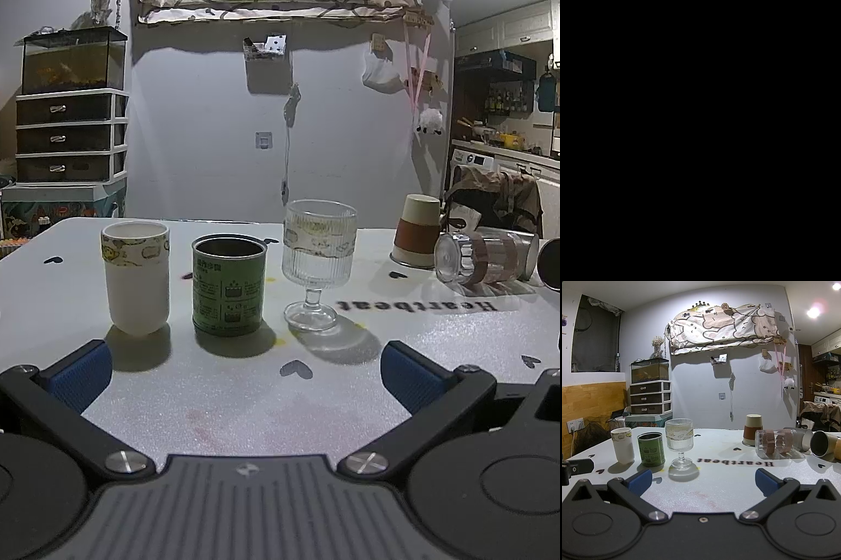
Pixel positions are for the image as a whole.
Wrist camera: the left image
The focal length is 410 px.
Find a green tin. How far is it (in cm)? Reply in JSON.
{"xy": [228, 285], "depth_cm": 37.9}
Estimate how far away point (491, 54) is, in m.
2.446
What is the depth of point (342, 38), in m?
1.204
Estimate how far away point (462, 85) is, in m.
3.108
